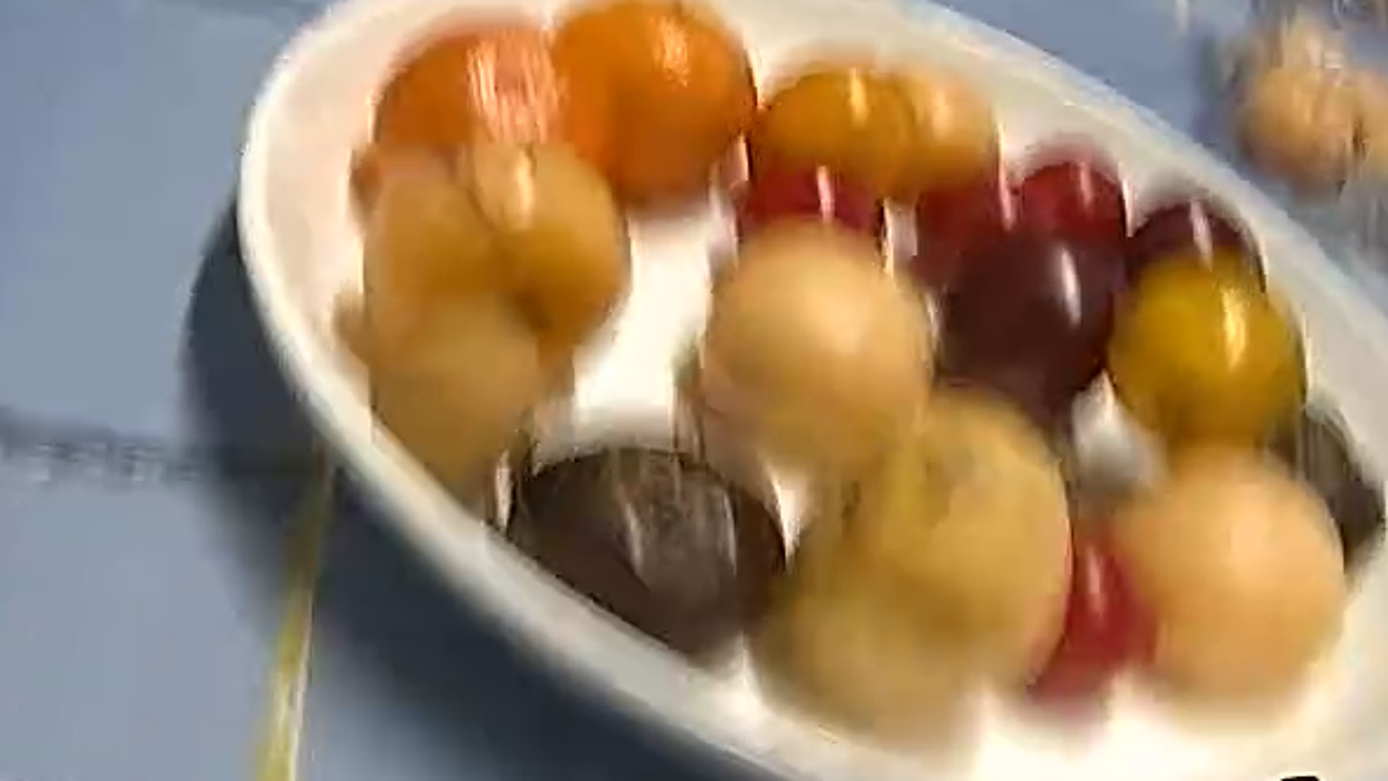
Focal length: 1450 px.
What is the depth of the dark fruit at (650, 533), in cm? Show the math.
Physical span ≈ 3.8 cm
Edges: (536, 464), (765, 602)
Apparent span = sqrt((765 - 536)^2 + (602 - 464)^2) = 267 px
Depth = focal length * physical span / apparent span = 1450 * 3.8 / 267 = 20.6 cm
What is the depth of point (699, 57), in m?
0.296
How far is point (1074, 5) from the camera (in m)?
0.528
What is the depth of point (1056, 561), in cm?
20.5
